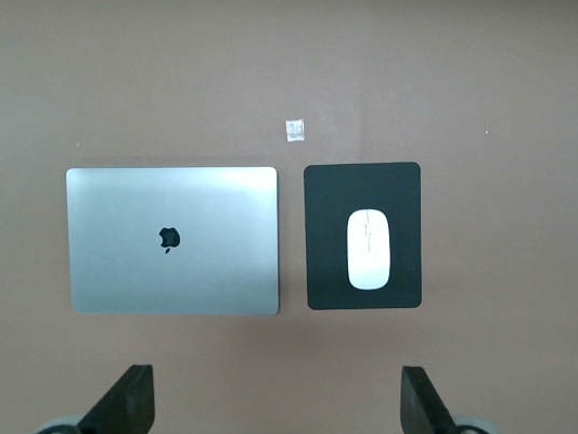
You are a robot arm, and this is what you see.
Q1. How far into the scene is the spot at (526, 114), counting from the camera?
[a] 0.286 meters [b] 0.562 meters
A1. [b]

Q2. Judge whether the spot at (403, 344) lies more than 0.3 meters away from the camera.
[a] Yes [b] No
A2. [a]

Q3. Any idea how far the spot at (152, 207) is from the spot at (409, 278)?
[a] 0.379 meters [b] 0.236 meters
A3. [a]

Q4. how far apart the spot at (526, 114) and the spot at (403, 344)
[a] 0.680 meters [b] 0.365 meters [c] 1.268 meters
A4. [b]

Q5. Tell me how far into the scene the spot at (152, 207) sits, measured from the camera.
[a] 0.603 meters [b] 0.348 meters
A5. [a]

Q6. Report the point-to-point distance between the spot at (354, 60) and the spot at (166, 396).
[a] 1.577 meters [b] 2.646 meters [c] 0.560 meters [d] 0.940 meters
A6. [c]

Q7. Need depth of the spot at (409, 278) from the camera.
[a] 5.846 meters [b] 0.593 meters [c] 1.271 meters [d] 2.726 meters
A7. [b]

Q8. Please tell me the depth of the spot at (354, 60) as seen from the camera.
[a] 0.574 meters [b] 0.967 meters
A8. [a]

